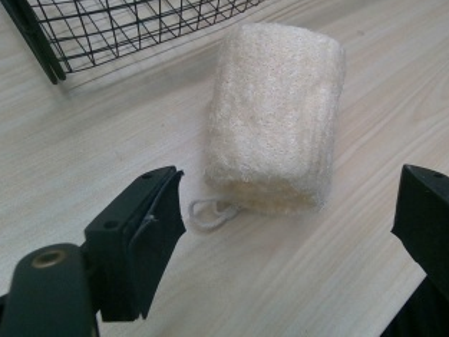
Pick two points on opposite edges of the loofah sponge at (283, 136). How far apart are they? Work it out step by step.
Actual size ≈ 5.5 cm
Opposite edges: (207, 121), (331, 146)
Size in the image = sqrt((331 - 207)^2 + (146 - 121)^2) = 126 px
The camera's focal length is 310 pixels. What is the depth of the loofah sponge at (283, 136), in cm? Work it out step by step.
Distance = focal length * actual size / size in the image = 310 * 5.5 / 126 = 13.5 cm
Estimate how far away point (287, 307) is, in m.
0.157
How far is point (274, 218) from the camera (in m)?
0.172
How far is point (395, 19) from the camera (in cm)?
26.5
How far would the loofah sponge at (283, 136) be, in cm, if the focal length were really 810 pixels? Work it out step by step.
Distance = focal length * actual size / size in the image = 810 * 5.5 / 126 = 35.4 cm
